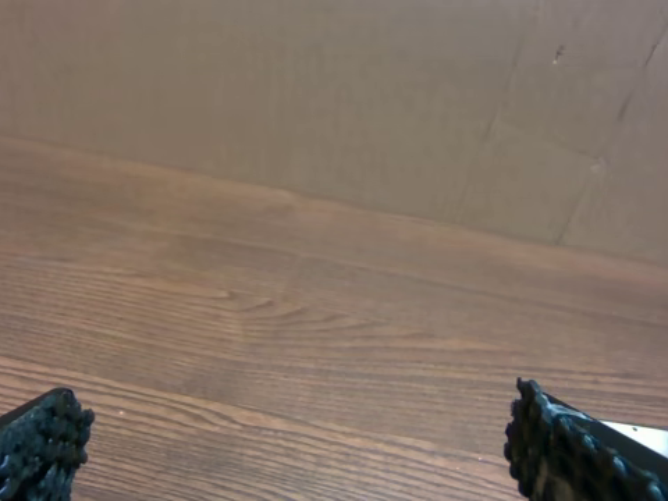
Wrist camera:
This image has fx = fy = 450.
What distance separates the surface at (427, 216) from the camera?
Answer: In this image, the depth of the surface at (427, 216) is roughly 636 millimetres.
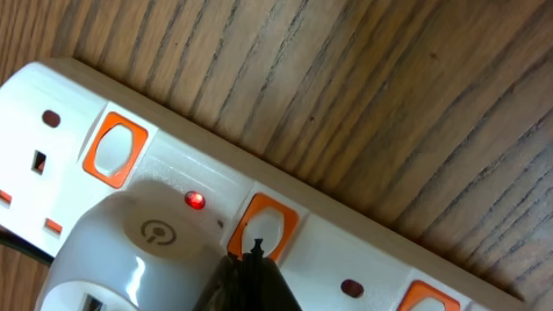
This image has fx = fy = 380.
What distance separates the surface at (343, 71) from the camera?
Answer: In this image, the depth of the surface at (343, 71) is roughly 120 millimetres.
